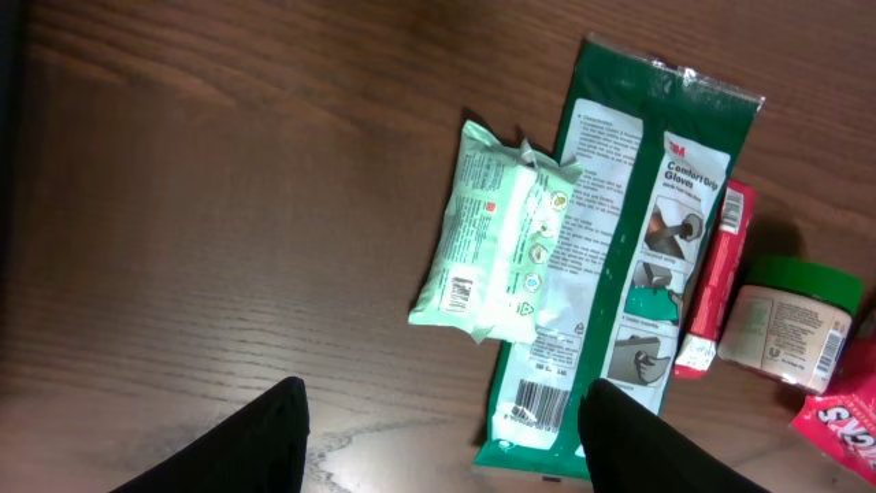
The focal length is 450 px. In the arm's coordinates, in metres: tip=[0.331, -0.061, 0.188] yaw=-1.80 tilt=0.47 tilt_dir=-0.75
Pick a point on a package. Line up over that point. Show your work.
Package: pixel (482, 292)
Where the gripper would land: (365, 283)
Gap right in the picture ≈ 0.071 m
Gap up in the picture ≈ -0.005 m
Picture right, in the arm's axes = (cos(yaw), sin(yaw)) = (cos(-1.80), sin(-1.80)) = (-0.227, -0.974)
Picture up, in the arm's axes = (-sin(yaw), cos(yaw)) = (0.974, -0.227)
Move = gap right × picture right + gap up × picture up = 0.071 × (-0.227, -0.974) + (-0.005) × (0.974, -0.227) = (-0.021, -0.068) m
Goal = tip + move = (0.331, -0.061) + (-0.021, -0.068) = (0.310, -0.129) m
Distance to move = √((-0.021)² + (-0.068)²) = 0.071 m
Lined up already (within 0.02 m)? 0.071 ≥ 0.02, so no
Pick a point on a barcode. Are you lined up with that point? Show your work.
Barcode: pixel (539, 401)
Where the gripper would land: (365, 283)
Gap right in the picture ≈ 0.117 m
Gap up in the picture ≈ -0.084 m
Picture right, in the arm's axes = (cos(yaw), sin(yaw)) = (cos(-1.80), sin(-1.80)) = (-0.227, -0.974)
Picture up, in the arm's axes = (-sin(yaw), cos(yaw)) = (0.974, -0.227)
Move = gap right × picture right + gap up × picture up = 0.117 × (-0.227, -0.974) + (-0.084) × (0.974, -0.227) = (-0.108, -0.095) m
Goal = tip + move = (0.331, -0.061) + (-0.108, -0.095) = (0.223, -0.156) m
Distance to move = √((-0.108)² + (-0.095)²) = 0.144 m
Lined up (within 0.02 m)? 0.144 ≥ 0.02, so no
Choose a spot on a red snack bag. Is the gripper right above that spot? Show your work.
Red snack bag: pixel (698, 351)
Where the gripper would land: (365, 283)
Gap right in the picture ≈ 0.251 m
Gap up in the picture ≈ -0.058 m
Picture right, in the arm's axes = (cos(yaw), sin(yaw)) = (cos(-1.80), sin(-1.80)) = (-0.227, -0.974)
Picture up, in the arm's axes = (-sin(yaw), cos(yaw)) = (0.974, -0.227)
Move = gap right × picture right + gap up × picture up = 0.251 × (-0.227, -0.974) + (-0.058) × (0.974, -0.227) = (-0.113, -0.231) m
Goal = tip + move = (0.331, -0.061) + (-0.113, -0.231) = (0.218, -0.292) m
Distance to move = √((-0.113)² + (-0.231)²) = 0.257 m
Lined up (within 0.02 m)? 0.257 ≥ 0.02, so no
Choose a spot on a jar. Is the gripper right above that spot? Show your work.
Jar: pixel (786, 333)
Where the gripper would land: (365, 283)
Gap right in the picture ≈ 0.276 m
Gap up in the picture ≈ -0.034 m
Picture right, in the arm's axes = (cos(yaw), sin(yaw)) = (cos(-1.80), sin(-1.80)) = (-0.227, -0.974)
Picture up, in the arm's axes = (-sin(yaw), cos(yaw)) = (0.974, -0.227)
Move = gap right × picture right + gap up × picture up = 0.276 × (-0.227, -0.974) + (-0.034) × (0.974, -0.227) = (-0.096, -0.261) m
Goal = tip + move = (0.331, -0.061) + (-0.096, -0.261) = (0.235, -0.322) m
Distance to move = √((-0.096)² + (-0.261)²) = 0.278 m
Lined up (within 0.02 m)? 0.278 ≥ 0.02, so no
